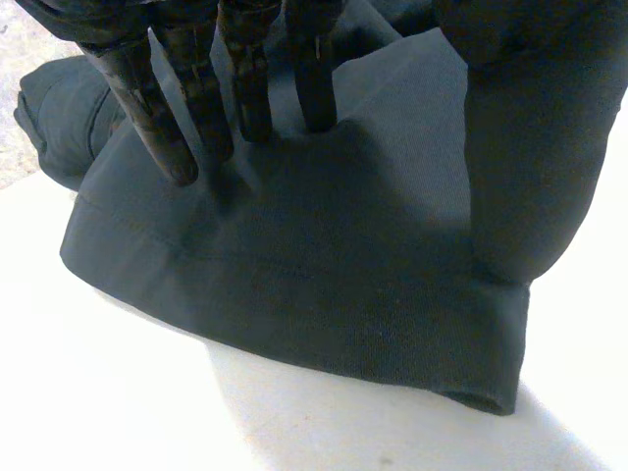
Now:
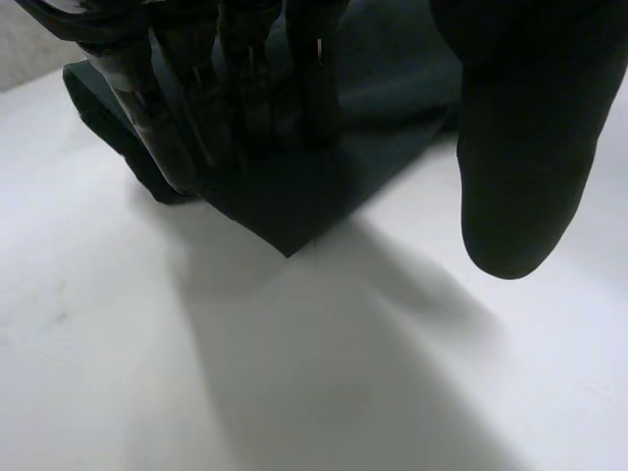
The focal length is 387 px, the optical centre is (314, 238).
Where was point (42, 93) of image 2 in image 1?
[49, 185]
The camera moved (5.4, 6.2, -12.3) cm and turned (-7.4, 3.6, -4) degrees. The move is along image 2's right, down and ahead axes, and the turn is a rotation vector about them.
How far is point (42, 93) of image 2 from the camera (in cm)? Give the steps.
Match in image 1: (49, 185)
Lens distortion: small
Corrected for the turn = (49, 185) rotated by (7.4, -3.6, 4) degrees = (9, 108)
Shift in x = 9 - 42 = -33 px
Pixels from centre = 9 - 314 = -305 px
Depth = (focal length * move right - pixels from centre * move ahead) / shift = (387 * 5.4 - (-305) * (-12.3)) / (-33) = (2089.8 - 3751.5) / (-33) = -1661.7 / (-33) = 50.4 cm
